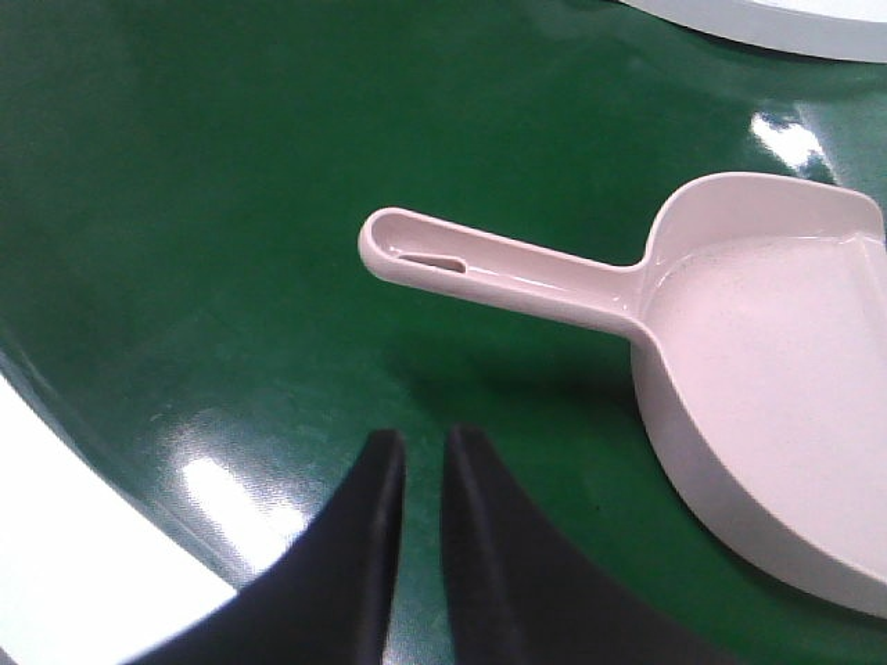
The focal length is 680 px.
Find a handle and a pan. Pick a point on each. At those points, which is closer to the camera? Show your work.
Handle: pixel (417, 250), depth ≈ 27.5 cm
Pan: pixel (750, 311), depth ≈ 36.4 cm
Comparison: 27.5 < 36.4
Answer: handle
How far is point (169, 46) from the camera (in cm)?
49.5
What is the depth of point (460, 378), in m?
0.337
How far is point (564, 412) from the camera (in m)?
0.328
